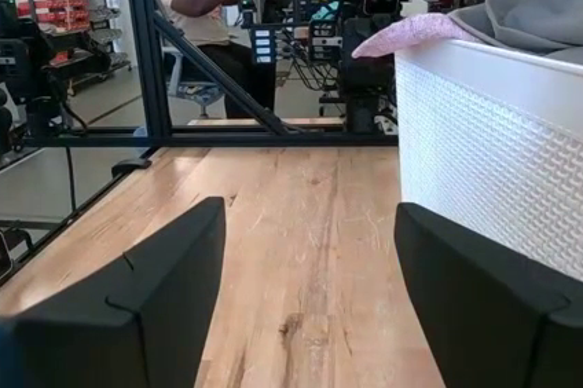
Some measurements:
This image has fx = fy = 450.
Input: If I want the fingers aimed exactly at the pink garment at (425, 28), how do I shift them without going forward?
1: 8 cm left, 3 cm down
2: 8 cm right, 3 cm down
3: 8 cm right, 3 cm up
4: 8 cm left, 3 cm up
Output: 3
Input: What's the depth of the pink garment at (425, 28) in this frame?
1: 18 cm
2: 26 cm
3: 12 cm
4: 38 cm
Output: 2
